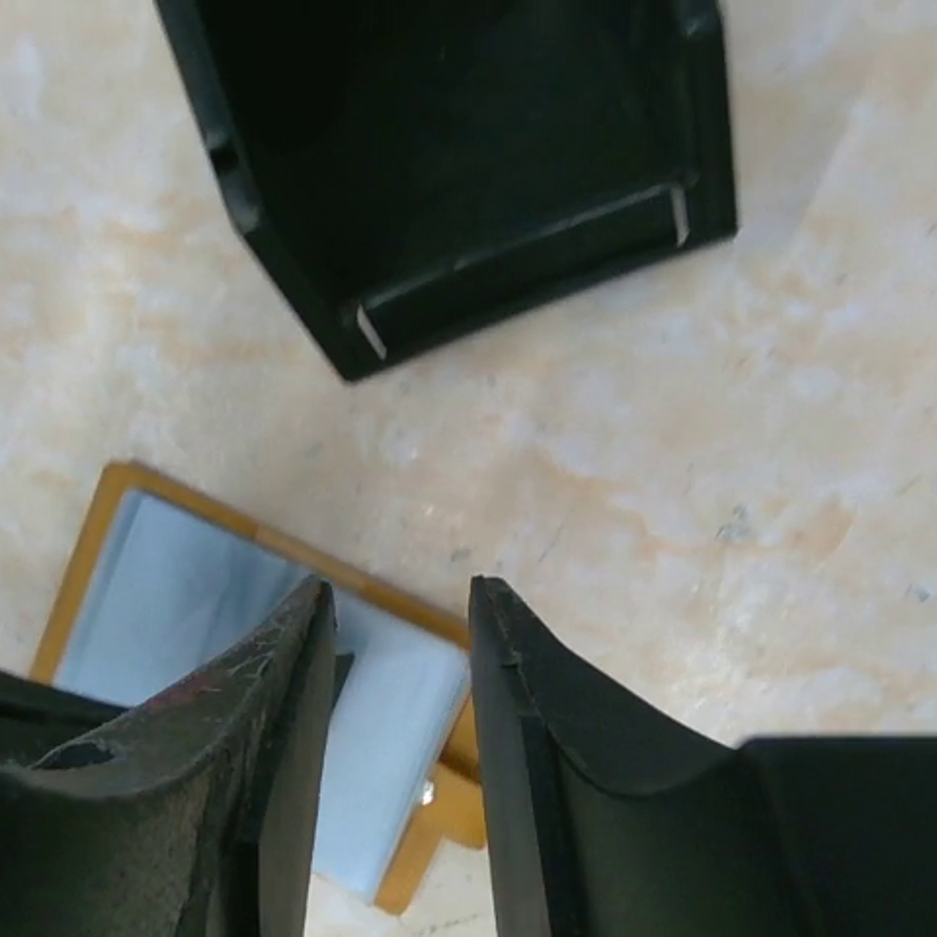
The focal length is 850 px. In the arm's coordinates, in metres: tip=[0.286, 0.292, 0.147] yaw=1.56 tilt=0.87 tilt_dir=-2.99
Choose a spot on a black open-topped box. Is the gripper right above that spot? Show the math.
Black open-topped box: pixel (469, 147)
Spot straight below the gripper: (481, 530)
Offset right in the image ≈ -0.003 m
Offset up in the image ≈ 0.123 m
Image right, in the arm's axes = (cos(yaw), sin(yaw)) = (cos(1.56), sin(1.56)) = (0.011, 1.000)
Image up, in the arm's axes = (-sin(yaw), cos(yaw)) = (-1.000, 0.011)
Move = offset right × image right + offset up × image up = -0.003 × (0.011, 1.000) + 0.123 × (-1.000, 0.011) = (-0.123, -0.002) m
Goal = tip + move = (0.286, 0.292) + (-0.123, -0.002) = (0.163, 0.290) m
Length of the move = √((-0.123)² + (-0.002)²) = 0.123 m
Lined up (within 0.02 m)? 0.123 ≥ 0.02, so no
